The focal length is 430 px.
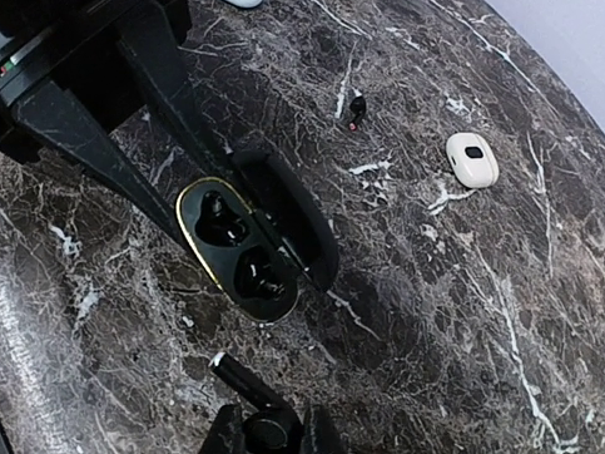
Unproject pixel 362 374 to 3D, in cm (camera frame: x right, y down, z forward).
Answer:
(4.0, 9.6, 26.8)

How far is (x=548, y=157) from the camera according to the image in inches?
16.36

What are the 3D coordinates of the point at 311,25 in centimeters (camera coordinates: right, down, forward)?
(1.1, -20.6, 40.9)

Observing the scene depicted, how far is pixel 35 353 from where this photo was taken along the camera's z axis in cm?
21.9

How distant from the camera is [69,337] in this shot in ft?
0.75

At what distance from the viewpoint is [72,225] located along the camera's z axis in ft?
0.85

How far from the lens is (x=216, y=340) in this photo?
25.4 centimetres

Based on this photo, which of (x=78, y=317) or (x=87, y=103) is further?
(x=78, y=317)

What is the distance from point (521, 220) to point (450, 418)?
7.67 inches

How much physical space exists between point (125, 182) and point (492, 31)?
55.4cm

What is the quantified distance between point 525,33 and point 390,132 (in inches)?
14.69

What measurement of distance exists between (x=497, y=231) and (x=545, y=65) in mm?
327

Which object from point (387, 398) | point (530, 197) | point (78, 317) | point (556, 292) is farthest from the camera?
point (530, 197)

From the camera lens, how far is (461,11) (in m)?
0.51

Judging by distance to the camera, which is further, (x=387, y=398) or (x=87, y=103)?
(x=387, y=398)

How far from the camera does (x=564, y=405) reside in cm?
29.2

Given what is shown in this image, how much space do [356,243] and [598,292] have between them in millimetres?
263

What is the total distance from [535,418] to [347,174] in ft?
0.81

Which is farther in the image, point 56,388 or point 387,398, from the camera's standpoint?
point 387,398

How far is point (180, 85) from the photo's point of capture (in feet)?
0.46

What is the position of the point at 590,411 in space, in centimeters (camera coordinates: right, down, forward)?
(25.3, 16.2, 29.5)

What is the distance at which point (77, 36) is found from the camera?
0.13 metres

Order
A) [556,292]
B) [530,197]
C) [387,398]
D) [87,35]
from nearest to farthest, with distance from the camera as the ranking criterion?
[87,35] → [387,398] → [556,292] → [530,197]
